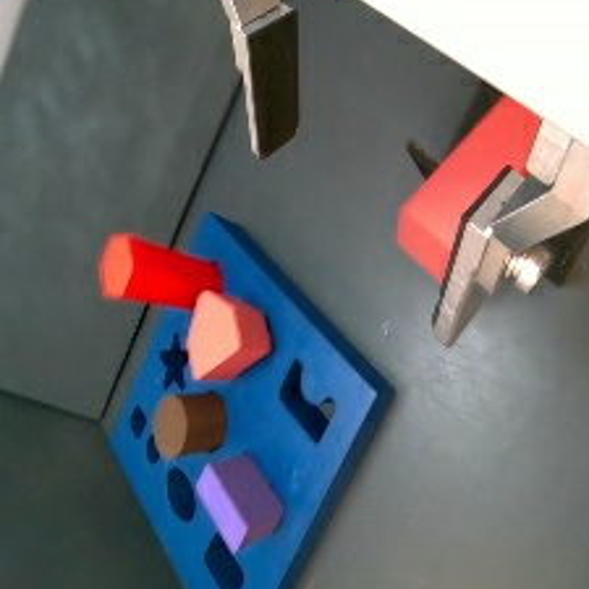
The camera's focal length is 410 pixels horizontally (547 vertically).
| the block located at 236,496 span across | 5.0 centimeters. |
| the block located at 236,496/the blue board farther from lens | The blue board. |
